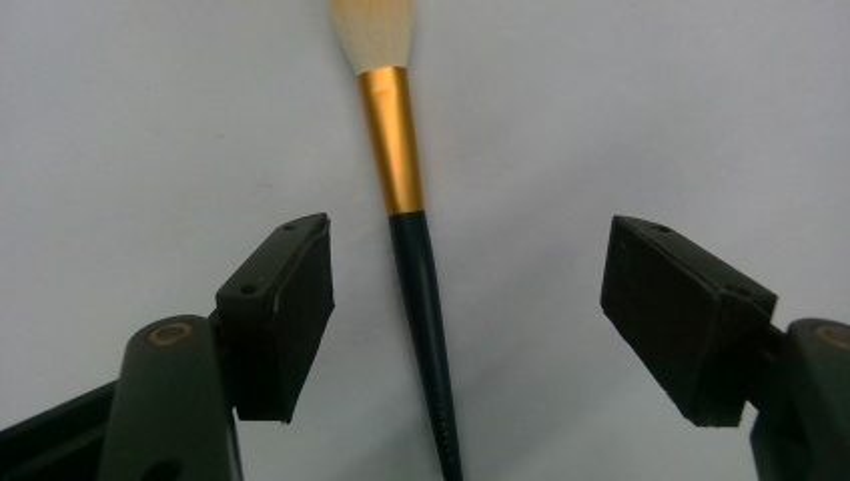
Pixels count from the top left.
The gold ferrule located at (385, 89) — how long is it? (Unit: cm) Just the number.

4.7

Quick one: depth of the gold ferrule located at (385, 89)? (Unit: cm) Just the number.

14.1

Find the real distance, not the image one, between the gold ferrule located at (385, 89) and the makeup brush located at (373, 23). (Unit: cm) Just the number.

2.1

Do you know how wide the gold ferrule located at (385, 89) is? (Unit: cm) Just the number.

1.4

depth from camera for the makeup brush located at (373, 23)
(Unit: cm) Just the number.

13.8

